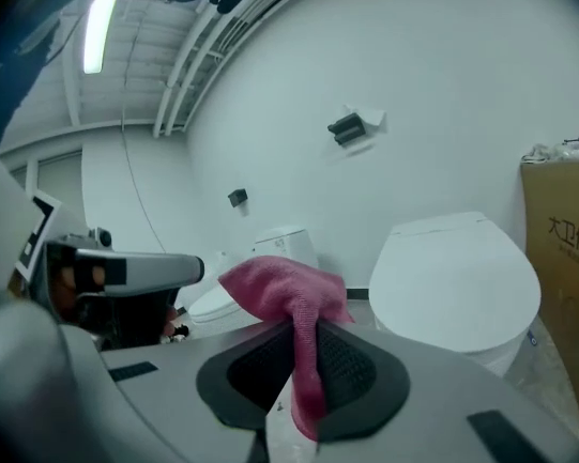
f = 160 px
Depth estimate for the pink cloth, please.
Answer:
10.1 centimeters
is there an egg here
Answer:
no
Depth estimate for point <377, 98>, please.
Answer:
64.5 centimeters
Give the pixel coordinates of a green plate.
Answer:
no green plate in view
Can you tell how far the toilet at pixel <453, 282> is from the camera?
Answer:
20.2 centimeters
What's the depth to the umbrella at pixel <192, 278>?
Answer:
no umbrella in view
